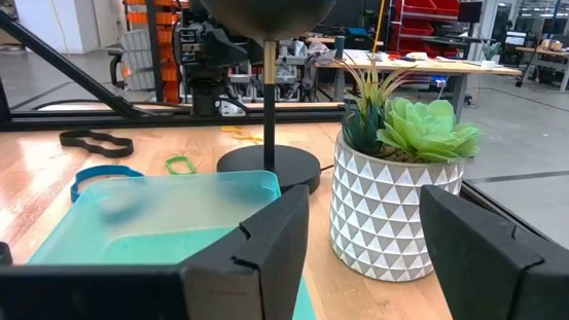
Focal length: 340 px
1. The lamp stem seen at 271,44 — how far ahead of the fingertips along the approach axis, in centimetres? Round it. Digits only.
33
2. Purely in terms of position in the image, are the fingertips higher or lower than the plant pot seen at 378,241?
higher
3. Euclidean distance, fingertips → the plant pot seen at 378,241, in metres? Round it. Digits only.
0.21
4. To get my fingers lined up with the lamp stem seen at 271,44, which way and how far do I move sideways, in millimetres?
left 87
